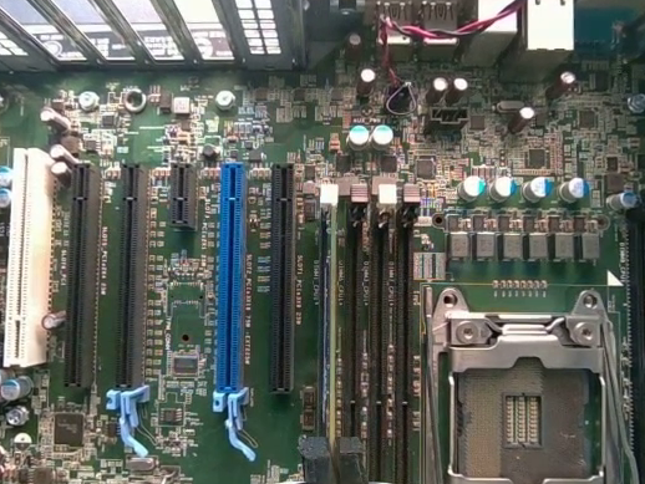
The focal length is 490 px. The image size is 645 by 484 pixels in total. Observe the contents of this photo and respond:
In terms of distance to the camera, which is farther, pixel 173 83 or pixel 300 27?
pixel 173 83

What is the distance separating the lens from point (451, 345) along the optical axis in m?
0.193

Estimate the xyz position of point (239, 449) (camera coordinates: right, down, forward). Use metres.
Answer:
(-0.031, 0.078, 0.179)

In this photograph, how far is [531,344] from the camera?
7.49 inches

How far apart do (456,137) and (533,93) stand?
0.038m

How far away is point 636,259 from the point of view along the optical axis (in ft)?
0.657

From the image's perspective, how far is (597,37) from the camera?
0.207m

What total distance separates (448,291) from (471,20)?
0.345 ft

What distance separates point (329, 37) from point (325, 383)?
0.466ft

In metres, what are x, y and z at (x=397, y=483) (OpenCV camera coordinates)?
(0.030, 0.095, 0.188)

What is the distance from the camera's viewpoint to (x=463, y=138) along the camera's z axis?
8.14 inches

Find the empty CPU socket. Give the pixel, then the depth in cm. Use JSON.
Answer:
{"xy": [522, 419], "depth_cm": 19.2}

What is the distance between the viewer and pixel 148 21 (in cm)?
17.5

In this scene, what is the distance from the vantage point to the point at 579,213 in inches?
8.00

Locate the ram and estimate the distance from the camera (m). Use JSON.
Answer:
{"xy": [325, 320], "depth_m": 0.195}

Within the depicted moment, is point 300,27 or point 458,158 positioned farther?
point 458,158

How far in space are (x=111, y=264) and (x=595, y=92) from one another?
0.703 feet

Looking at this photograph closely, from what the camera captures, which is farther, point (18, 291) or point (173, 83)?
point (173, 83)

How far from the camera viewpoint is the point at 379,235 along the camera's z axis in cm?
19.9
